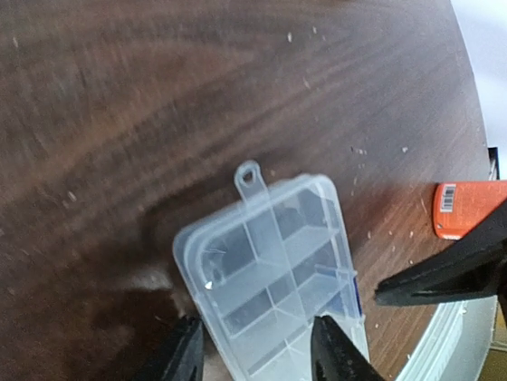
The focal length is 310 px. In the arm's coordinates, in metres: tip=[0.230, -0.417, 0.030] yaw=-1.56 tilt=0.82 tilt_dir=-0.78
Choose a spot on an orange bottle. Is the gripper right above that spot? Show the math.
Orange bottle: at (462, 203)
Spot straight below the gripper: (257, 330)
Error right in the picture ≈ 0.214 m
Error up in the picture ≈ 0.042 m
Picture right, in the arm's axes = (cos(yaw), sin(yaw)) = (cos(-1.56), sin(-1.56)) = (0.011, -1.000)
Picture up, in the arm's axes = (-sin(yaw), cos(yaw)) = (1.000, 0.011)
Move = error right * picture right + error up * picture up = 0.214 * (0.011, -1.000) + 0.042 * (1.000, 0.011) = (0.044, -0.214) m
Goal = tip + move = (0.230, -0.417) + (0.044, -0.214) = (0.274, -0.631) m
Distance to move = sqrt(0.044^2 + (-0.214)^2) = 0.218 m
Lined up (within 0.02 m)? 0.218 >= 0.02, so no
